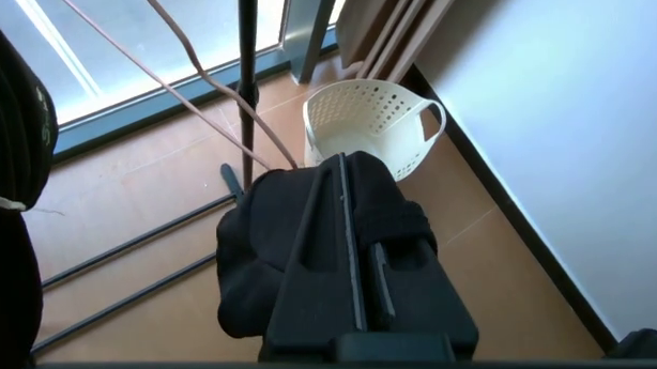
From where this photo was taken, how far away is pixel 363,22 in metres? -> The depth is 1.28 m.
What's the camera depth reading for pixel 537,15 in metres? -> I'd say 0.95 m.
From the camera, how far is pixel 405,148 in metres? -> 1.30 m.
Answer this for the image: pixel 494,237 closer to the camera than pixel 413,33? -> no
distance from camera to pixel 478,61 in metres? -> The camera is 1.20 m from pixel 478,61.
